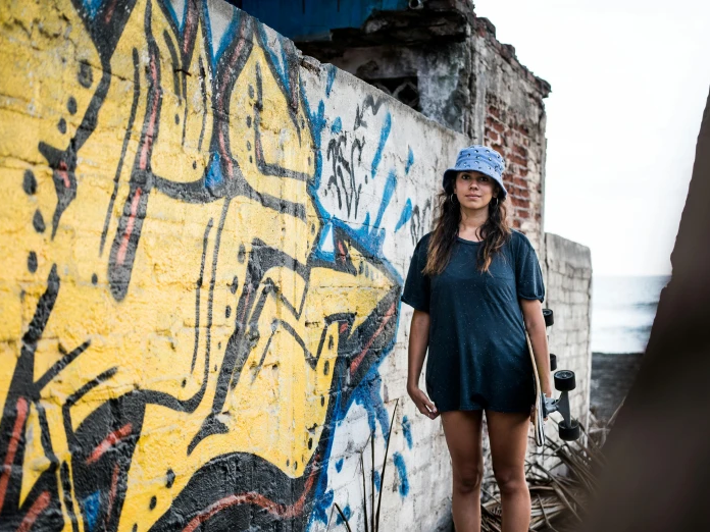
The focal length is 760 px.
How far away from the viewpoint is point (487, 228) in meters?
3.33

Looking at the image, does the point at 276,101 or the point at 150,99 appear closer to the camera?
the point at 150,99

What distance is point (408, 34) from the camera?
5.20 metres

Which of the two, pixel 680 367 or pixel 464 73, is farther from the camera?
pixel 464 73

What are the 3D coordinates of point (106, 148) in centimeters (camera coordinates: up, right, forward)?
(33, -70, 213)

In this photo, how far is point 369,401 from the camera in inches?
149

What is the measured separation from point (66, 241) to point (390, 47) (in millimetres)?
3775

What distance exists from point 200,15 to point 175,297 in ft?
3.11

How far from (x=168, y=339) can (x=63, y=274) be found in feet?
1.55

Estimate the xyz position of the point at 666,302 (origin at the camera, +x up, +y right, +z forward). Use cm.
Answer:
(-3, 27, 66)

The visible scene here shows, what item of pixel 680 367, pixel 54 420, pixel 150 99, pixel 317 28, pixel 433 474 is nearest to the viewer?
pixel 680 367

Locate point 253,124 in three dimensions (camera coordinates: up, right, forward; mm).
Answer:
(521, -375, 2809)

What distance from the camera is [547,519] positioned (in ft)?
15.5

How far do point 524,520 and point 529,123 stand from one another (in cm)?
375

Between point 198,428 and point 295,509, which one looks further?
point 295,509

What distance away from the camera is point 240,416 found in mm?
2732

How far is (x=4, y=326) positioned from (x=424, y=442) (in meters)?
3.03

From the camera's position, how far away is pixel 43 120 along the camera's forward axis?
1.92 meters

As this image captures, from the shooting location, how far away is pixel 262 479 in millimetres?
2890

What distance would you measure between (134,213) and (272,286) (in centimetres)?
80

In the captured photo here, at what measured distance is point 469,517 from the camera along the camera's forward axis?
3.45m

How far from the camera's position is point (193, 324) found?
2490mm

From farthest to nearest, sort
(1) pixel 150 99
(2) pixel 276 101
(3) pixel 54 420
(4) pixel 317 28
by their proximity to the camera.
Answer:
(4) pixel 317 28 → (2) pixel 276 101 → (1) pixel 150 99 → (3) pixel 54 420
